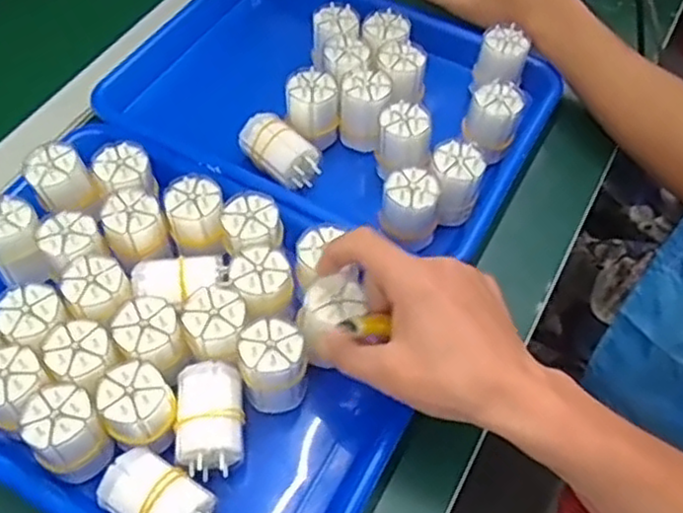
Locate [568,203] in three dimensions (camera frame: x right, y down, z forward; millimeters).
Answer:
(190, -44, 598)

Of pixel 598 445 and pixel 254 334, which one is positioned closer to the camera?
pixel 598 445

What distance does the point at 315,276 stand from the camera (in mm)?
445

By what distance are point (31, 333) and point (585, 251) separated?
60.2cm

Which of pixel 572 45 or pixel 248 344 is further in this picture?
pixel 572 45

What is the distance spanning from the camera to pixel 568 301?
77.0cm

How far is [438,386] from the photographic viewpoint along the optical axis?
37.2 cm

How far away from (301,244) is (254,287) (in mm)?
42

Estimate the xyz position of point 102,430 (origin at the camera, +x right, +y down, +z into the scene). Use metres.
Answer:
(-0.139, 0.101, 0.412)

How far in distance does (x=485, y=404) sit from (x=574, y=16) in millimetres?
376

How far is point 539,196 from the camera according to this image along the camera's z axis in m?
0.613

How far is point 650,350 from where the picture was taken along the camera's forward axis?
2.395ft

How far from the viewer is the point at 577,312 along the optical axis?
77.5cm

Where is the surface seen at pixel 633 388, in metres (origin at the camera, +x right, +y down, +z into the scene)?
(0.318, 0.144, 0.776)

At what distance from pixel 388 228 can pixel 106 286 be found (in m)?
0.196

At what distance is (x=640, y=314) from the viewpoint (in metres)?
0.731

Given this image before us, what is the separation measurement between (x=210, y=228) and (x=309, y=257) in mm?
78

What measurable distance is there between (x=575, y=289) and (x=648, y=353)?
97 mm

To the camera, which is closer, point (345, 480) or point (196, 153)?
point (345, 480)

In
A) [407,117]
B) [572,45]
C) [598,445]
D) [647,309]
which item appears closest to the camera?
[598,445]

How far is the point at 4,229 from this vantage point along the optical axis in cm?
45.7

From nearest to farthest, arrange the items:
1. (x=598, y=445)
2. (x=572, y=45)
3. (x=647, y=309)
1. (x=598, y=445)
2. (x=572, y=45)
3. (x=647, y=309)

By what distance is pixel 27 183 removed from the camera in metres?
0.489
